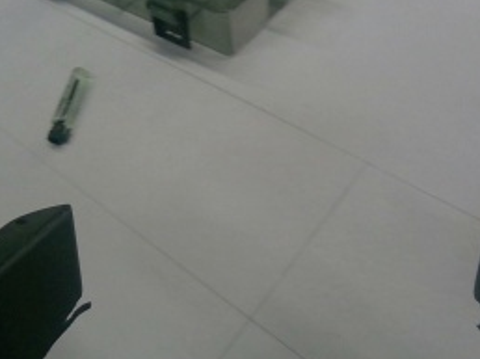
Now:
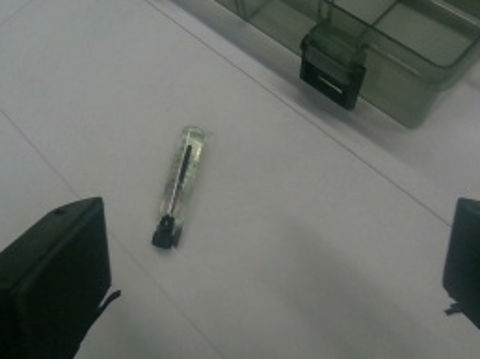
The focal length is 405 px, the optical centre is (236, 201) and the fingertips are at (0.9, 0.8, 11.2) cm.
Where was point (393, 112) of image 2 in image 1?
[217, 47]
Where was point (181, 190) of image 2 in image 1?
[70, 106]
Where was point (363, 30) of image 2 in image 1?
out of view
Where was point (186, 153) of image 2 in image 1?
[75, 83]
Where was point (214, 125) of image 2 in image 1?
[98, 71]
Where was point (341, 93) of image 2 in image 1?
[181, 38]
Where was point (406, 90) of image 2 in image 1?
[216, 24]
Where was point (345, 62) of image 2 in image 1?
[169, 7]
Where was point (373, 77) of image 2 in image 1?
[196, 23]
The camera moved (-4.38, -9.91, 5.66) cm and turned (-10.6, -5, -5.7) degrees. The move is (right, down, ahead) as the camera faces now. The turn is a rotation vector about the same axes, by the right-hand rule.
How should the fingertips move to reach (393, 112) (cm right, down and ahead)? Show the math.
Match in image 1: (217, 47)
Lens distortion: small
With the camera's turn undone = (217, 47) rotated by (10.6, 5, 5.7) degrees = (273, -46)
Shift in y = -46 - 112 = -158 px
Pixels from centre = -46 - 201 = -247 px
Depth = (focal length · move down - pixels from centre · move ahead) / shift = (405 · (-9.91) - (-247) · 5.66) / (-158) = (-4013.55 - (-1398.02)) / (-158) = -2615.53 / (-158) = 16.6 cm
Right of the camera = (x - centre x) · depth / focal length = (393 - 236) · 16.6 / 405 = 6.4 cm
Down from the camera = (y - centre y) · depth / focal length = (112 - 201) · 16.6 / 405 = -3.6 cm
Offset = (right, down, depth) - fingertips = (6.4, -3.6, 16.6) - (0.9, 0.8, 11.2) = (5.5, -4.4, 5.4) cm
Is that point where the fingertips would close? no
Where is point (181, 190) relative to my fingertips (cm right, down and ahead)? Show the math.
Match in image 1: (70, 106)
Lens distortion: small
With the camera's turn undone = (70, 106) rotated by (10.6, 5, 5.7) degrees = (115, 12)
Shift in y = 12 - 190 = -178 px
Pixels from centre = 12 - 201 = -189 px
Depth = (focal length · move down - pixels from centre · move ahead) / shift = (405 · (-9.91) - (-189) · 5.66) / (-178) = (-4013.55 - (-1069.74)) / (-178) = -2943.81 / (-178) = 16.5 cm
Right of the camera = (x - centre x) · depth / focal length = (181 - 236) · 16.5 / 405 = -2.2 cm
Down from the camera = (y - centre y) · depth / focal length = (190 - 201) · 16.5 / 405 = -0.4 cm
Offset = (right, down, depth) - fingertips = (-2.2, -0.4, 16.5) - (0.9, 0.8, 11.2) = (-3.1, -1.2, 5.3) cm
Is that point where the fingertips would close? no
